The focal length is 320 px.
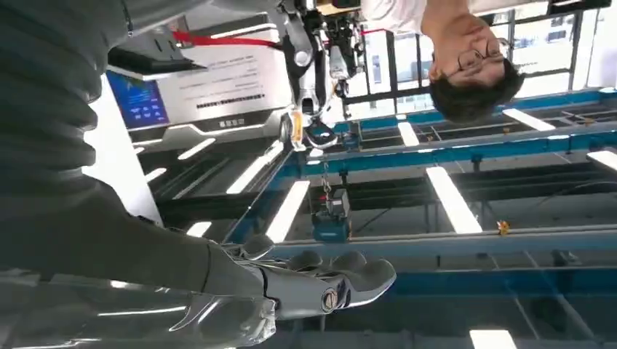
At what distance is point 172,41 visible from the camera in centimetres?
136.4

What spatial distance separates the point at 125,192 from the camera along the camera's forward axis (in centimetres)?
350.4
